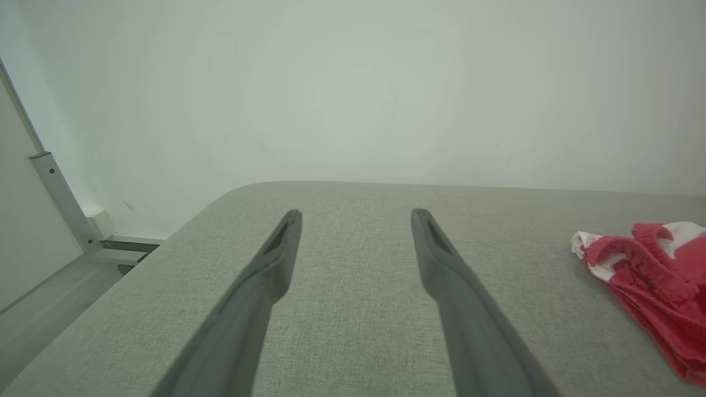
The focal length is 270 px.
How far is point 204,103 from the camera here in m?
0.640

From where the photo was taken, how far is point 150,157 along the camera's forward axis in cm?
72.8

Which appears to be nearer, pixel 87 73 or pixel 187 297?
pixel 187 297

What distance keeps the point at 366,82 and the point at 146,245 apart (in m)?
0.812

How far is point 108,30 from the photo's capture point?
0.593 meters

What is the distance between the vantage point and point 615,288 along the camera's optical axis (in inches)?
9.27

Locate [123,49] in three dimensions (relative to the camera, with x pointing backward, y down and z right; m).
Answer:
(-0.608, -0.381, -0.536)

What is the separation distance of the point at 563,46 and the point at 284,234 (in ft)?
2.236

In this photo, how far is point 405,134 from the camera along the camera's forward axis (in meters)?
0.616

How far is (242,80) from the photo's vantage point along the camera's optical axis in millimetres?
605

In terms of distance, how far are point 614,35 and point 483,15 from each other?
25.8 centimetres

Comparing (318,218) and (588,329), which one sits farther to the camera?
(318,218)

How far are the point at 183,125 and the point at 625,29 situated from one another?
3.193ft

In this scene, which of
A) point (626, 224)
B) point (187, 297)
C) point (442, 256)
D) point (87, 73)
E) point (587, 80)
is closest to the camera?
point (442, 256)

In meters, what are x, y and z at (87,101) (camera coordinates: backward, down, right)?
(-0.679, -0.288, -0.695)

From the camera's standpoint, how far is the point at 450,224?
1.157ft

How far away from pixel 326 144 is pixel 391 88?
0.634 ft

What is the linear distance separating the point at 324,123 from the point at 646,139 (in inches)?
28.27

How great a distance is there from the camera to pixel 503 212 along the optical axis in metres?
0.379

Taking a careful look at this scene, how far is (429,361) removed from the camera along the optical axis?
206 mm

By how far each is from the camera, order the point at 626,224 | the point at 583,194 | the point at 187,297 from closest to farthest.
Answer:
1. the point at 187,297
2. the point at 626,224
3. the point at 583,194

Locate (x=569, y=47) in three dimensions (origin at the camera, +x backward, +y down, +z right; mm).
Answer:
(-503, -319, 423)
